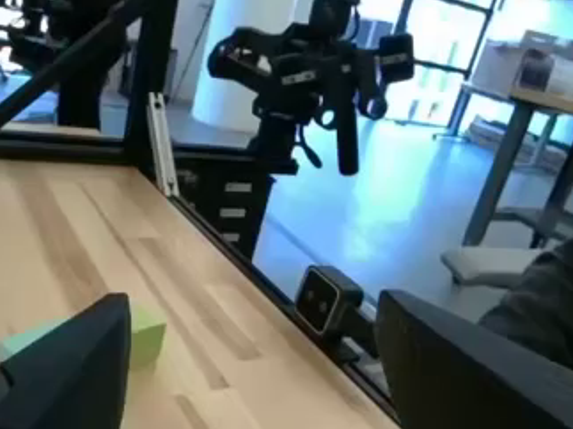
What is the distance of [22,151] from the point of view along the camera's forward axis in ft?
2.309

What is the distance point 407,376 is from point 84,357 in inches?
2.05

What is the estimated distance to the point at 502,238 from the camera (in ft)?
10.699

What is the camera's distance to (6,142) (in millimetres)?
693

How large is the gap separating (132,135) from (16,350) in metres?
0.495

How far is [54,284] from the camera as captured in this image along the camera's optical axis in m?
0.450

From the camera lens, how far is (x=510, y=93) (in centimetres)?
240.3

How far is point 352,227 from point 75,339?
2876 millimetres

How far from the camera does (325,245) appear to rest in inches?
104.26

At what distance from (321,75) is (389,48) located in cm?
10.5

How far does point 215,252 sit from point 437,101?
172.89 inches

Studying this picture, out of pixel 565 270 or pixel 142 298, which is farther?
pixel 565 270

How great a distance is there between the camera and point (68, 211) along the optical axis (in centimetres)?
59.3

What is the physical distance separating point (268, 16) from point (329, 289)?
382.3 centimetres

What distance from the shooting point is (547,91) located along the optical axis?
2399 mm

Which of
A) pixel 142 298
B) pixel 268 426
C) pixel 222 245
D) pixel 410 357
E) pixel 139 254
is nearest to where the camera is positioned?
pixel 410 357

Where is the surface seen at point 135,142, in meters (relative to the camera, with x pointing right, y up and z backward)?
(-0.213, 0.101, -0.790)

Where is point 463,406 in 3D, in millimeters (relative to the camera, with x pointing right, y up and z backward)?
(23, -26, -81)

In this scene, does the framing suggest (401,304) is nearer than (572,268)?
Yes

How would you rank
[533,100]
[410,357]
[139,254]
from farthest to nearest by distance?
[533,100], [139,254], [410,357]

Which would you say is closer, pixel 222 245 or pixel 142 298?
pixel 142 298

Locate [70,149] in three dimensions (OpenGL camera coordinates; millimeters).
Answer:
(-293, 88, -744)

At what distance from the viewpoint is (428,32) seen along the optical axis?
4802 mm
